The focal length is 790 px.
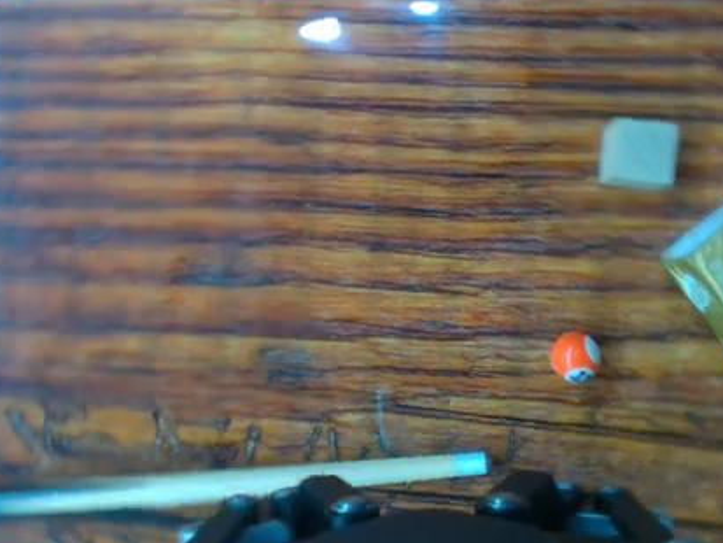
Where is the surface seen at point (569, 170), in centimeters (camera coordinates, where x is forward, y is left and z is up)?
(41.7, -11.2, 5.4)

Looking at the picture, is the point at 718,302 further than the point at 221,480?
No

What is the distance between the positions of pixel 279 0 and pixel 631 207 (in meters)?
0.22

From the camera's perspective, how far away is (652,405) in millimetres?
412

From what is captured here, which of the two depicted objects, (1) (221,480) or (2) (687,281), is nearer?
(2) (687,281)

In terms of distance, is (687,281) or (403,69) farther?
(403,69)

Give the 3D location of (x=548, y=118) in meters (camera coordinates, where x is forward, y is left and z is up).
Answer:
(0.419, -0.101, 0.083)

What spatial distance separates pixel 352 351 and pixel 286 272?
0.183ft

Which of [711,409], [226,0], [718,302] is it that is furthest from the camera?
[226,0]

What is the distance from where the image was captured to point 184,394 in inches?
17.22

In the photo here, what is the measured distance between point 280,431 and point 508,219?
0.17m

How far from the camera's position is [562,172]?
0.42 meters

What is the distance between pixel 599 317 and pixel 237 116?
8.80 inches

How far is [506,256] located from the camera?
421mm

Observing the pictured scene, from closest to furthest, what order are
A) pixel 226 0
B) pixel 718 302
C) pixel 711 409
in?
pixel 718 302, pixel 711 409, pixel 226 0

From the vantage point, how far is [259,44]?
0.43 meters

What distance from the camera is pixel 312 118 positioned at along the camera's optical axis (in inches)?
16.98

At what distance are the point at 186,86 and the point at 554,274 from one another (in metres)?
0.22

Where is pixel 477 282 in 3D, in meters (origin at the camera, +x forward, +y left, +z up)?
(0.423, -0.062, -0.006)

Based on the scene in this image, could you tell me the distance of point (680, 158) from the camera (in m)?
0.41

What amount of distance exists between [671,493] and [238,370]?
0.24 meters

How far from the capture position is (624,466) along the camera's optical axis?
413 mm

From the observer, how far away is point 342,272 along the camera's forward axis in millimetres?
430
